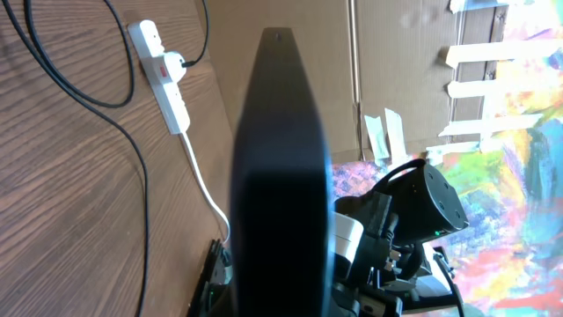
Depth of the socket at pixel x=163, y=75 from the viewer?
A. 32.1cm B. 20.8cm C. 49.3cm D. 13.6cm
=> C
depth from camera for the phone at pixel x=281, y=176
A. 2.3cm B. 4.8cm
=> B
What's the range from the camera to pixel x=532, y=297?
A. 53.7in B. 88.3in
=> A
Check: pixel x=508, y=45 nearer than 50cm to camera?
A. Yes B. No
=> B
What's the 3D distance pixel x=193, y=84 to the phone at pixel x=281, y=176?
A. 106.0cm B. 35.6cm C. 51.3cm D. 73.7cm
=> D
